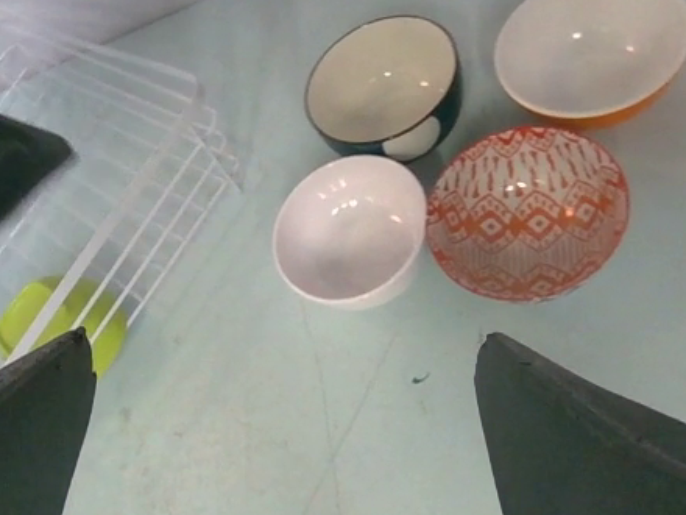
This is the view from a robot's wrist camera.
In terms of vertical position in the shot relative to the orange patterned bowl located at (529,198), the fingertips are further down.
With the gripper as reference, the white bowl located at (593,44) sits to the right.
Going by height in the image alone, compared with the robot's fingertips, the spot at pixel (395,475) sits lower.
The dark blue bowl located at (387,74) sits 412 mm from the gripper's fingertips.
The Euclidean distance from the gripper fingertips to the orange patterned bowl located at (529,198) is 341 mm.
